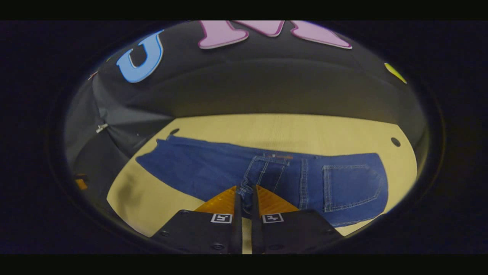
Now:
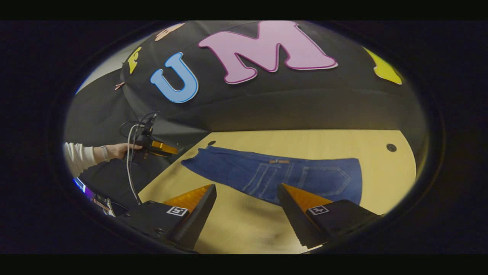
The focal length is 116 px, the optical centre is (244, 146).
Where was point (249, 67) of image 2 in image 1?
[239, 29]
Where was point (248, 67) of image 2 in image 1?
[237, 29]
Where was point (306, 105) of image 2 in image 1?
[307, 82]
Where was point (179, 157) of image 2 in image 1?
[135, 153]
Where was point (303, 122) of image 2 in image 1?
[297, 104]
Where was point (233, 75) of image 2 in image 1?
[213, 38]
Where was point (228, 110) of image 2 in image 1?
[195, 84]
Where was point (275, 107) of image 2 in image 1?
[264, 79]
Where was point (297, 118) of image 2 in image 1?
[291, 98]
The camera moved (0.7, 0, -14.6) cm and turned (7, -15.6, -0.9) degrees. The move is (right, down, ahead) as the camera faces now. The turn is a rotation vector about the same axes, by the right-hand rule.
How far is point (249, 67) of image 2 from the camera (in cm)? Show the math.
Same point in image 1: (239, 29)
Lens distortion: too large to triangulate
Estimated depth ~ 27.1 cm
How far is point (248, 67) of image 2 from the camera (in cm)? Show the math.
Same point in image 1: (237, 29)
Lens distortion: too large to triangulate
Estimated depth ~ 26.9 cm
